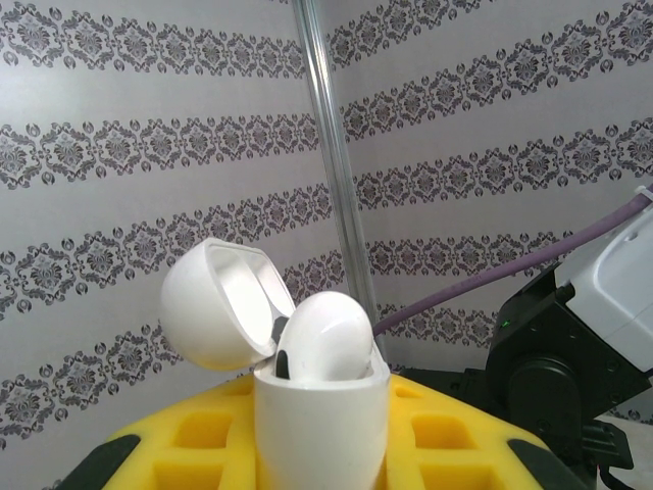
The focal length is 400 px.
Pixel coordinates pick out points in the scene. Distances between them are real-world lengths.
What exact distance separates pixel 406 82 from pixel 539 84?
207 mm

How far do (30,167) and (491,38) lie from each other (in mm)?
621

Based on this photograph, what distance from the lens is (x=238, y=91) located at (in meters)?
0.658

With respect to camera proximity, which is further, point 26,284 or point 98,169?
point 98,169

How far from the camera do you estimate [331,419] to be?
0.054m

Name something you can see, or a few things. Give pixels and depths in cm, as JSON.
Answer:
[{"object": "open case", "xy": [321, 407], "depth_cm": 5.4}]

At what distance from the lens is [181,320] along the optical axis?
63mm

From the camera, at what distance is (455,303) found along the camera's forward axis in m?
0.717

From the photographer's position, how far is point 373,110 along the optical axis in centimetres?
72.5

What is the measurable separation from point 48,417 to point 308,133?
0.595 metres

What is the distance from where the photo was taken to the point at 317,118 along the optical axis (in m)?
0.781

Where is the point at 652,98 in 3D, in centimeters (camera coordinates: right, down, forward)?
(39.4, -17.7, 47.0)

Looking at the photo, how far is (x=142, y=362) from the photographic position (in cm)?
53.3

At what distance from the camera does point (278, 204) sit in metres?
0.711

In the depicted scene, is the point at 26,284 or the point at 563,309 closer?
the point at 563,309

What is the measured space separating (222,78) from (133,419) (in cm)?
51.7

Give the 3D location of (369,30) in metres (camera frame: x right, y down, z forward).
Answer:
(0.087, -0.377, 0.689)
